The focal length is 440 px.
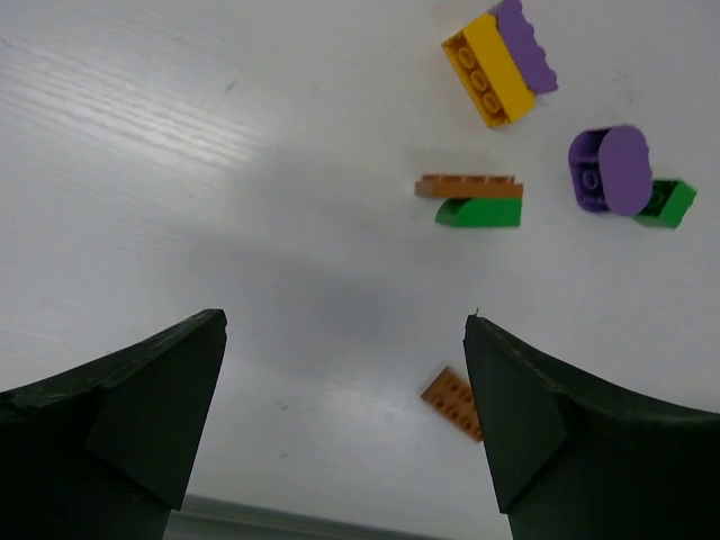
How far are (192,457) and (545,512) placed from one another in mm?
93

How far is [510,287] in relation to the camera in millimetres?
331

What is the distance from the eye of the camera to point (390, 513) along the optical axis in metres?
0.35

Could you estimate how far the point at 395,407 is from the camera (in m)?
0.33

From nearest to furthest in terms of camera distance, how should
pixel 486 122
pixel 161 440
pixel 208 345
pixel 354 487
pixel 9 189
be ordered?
pixel 161 440 → pixel 208 345 → pixel 9 189 → pixel 486 122 → pixel 354 487

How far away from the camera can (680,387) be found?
0.39 metres

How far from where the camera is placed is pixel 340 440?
32.8 cm

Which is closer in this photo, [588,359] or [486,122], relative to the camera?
[486,122]

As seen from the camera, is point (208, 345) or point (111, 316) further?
point (111, 316)

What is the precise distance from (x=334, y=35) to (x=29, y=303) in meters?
0.24

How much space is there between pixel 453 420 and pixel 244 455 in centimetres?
15.6

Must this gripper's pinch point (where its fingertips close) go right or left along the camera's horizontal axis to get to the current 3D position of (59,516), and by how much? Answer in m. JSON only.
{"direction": "left", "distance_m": 0.043}

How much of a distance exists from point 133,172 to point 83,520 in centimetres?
22.6

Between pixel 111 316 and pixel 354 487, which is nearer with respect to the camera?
pixel 111 316

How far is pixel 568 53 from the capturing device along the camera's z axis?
0.993ft

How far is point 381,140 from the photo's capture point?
0.29m

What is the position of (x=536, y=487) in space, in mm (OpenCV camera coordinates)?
(36, 44, 90)

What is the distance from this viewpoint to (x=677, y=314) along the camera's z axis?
373 mm

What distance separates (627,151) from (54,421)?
1.105ft

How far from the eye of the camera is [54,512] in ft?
0.23

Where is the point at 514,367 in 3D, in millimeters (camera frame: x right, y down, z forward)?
(35, 21, 101)

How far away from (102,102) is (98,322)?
13.0 cm

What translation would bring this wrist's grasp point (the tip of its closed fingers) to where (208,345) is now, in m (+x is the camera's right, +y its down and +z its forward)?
(-0.041, 0.006, -0.013)

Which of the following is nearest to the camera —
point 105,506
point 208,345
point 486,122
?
point 105,506

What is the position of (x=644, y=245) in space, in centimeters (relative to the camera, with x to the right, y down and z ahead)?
(22.7, -2.3, 35.0)

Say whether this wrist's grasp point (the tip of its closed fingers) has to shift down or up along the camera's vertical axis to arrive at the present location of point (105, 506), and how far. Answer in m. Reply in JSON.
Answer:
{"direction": "down", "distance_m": 0.027}

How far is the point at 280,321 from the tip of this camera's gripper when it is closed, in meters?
0.16
